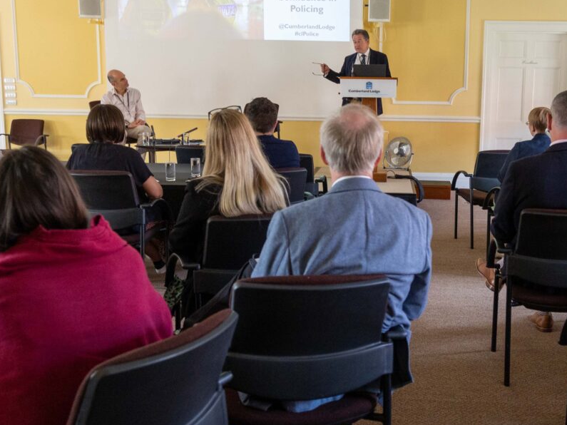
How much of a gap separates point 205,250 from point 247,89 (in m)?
6.17

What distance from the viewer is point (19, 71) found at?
29.5 feet

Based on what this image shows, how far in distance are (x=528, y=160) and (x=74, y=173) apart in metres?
2.35

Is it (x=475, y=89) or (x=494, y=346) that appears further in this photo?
(x=475, y=89)

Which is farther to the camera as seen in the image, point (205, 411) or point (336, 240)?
point (336, 240)

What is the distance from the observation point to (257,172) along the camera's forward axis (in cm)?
292

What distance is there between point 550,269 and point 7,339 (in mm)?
2116

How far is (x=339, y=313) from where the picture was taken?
1.72m

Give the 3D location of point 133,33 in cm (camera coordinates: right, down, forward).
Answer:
(-176, -212, 861)

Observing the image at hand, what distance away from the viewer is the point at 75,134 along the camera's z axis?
915cm

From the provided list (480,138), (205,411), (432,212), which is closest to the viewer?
(205,411)

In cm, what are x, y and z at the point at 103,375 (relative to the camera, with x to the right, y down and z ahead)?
(-29, 27, 120)

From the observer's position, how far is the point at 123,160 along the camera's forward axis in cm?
408

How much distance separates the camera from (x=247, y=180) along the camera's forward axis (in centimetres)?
287

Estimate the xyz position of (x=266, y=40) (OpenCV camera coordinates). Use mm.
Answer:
(-193, -2065, 8527)

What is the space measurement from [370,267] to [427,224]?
245mm

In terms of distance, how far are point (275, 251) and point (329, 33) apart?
674 centimetres

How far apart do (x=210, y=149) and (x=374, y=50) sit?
17.1 feet

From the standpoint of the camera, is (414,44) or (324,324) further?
(414,44)

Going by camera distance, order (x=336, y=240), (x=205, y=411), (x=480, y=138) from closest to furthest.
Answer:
(x=205, y=411) < (x=336, y=240) < (x=480, y=138)

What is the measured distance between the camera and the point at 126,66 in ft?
28.6

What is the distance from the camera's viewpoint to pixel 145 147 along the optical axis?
6.36 m

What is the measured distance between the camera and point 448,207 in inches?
294
